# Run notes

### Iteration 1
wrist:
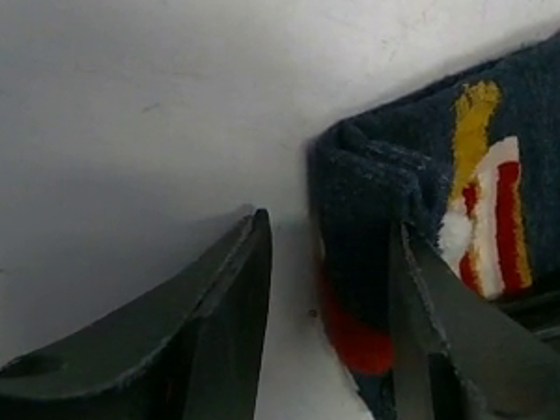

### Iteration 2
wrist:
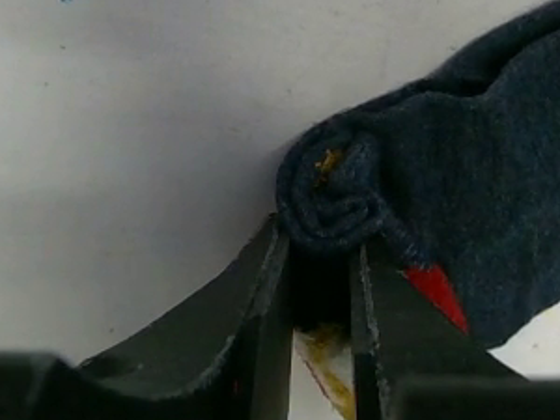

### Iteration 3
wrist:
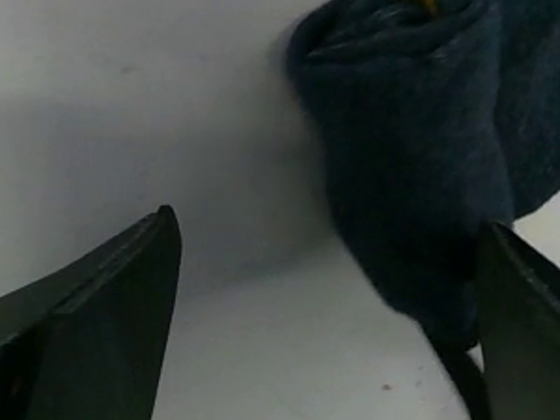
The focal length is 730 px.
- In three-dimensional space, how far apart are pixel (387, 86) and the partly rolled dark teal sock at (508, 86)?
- It's about 1.6 inches.
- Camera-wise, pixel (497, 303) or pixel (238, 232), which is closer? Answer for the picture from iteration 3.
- Pixel (497, 303) is closer to the camera.
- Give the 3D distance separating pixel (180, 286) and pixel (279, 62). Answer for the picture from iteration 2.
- roughly 2.0 inches
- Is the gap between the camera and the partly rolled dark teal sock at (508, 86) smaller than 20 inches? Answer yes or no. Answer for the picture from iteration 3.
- Yes
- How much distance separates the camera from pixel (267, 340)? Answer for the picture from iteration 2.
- About 3.9 inches.
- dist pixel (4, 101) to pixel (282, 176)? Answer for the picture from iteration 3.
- Around 2.4 inches, point to point.
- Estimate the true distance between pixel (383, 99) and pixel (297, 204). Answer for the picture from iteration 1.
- Approximately 1.2 inches.
